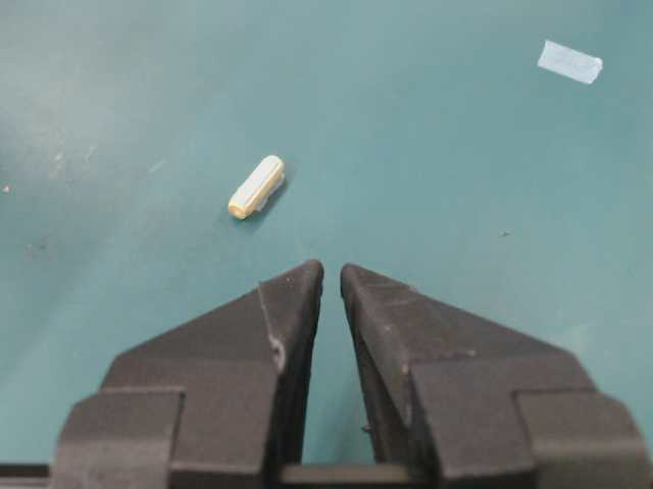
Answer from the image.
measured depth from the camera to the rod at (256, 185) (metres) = 0.204
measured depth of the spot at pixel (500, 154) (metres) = 0.238
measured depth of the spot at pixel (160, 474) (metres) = 0.079
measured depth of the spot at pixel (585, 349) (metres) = 0.204
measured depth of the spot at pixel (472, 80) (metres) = 0.253
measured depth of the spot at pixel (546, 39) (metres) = 0.274
